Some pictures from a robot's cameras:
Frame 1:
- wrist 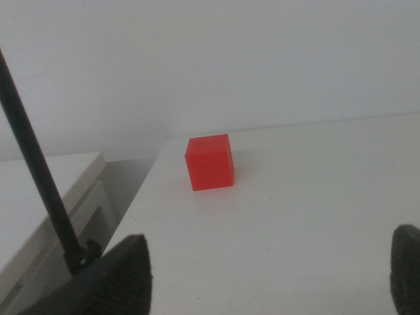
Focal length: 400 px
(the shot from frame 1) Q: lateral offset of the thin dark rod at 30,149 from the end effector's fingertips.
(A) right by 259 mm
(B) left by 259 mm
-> B
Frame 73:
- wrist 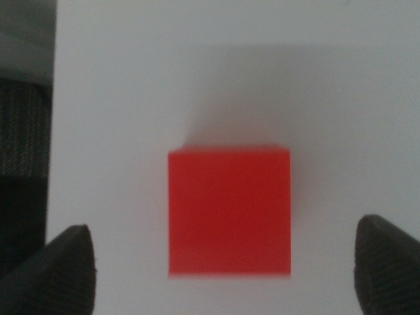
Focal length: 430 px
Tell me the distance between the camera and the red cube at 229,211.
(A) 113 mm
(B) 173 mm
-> B
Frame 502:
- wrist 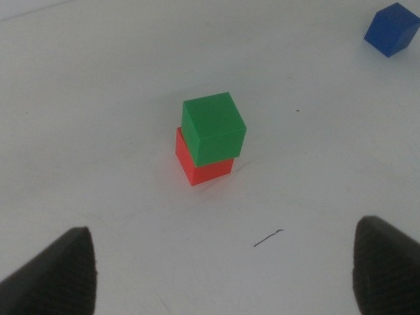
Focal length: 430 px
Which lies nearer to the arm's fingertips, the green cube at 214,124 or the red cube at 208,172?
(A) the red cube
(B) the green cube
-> B
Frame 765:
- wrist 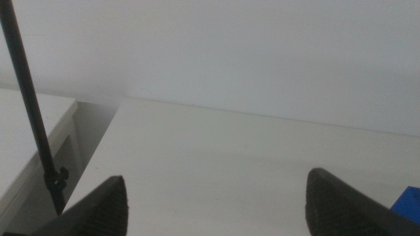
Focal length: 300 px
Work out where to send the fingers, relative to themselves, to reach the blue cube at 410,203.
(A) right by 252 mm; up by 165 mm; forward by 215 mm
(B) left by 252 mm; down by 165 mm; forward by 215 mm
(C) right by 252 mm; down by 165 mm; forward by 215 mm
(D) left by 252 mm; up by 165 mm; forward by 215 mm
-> C
